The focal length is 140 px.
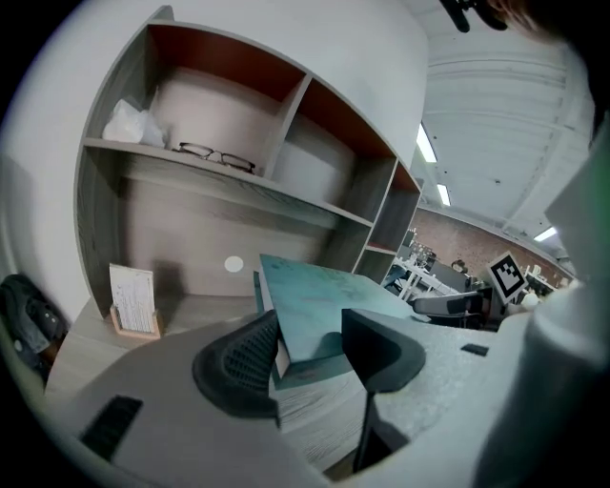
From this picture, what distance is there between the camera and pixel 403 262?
2.14 m

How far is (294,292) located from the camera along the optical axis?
0.12 meters

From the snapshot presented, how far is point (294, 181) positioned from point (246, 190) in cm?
12.5

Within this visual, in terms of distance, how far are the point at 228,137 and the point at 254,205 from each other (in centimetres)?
16.2

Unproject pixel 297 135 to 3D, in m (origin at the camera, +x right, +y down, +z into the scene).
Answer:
(-0.024, -0.265, 0.310)

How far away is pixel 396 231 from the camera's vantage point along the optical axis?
1.772 ft

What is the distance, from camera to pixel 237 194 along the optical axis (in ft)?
0.95

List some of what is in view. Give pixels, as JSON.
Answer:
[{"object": "book", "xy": [319, 301]}]

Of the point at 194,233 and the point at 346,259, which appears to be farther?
the point at 346,259

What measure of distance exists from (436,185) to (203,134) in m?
4.64

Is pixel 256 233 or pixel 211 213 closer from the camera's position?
pixel 211 213

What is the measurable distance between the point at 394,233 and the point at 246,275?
0.57 metres

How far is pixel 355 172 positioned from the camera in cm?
44.1

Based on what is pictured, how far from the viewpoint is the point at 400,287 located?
2719 millimetres

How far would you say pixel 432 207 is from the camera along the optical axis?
396.5cm

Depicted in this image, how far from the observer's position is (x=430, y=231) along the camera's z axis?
13.374ft

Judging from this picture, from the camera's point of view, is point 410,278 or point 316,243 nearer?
point 316,243

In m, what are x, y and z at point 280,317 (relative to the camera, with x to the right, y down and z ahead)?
(-0.019, 0.055, 0.096)
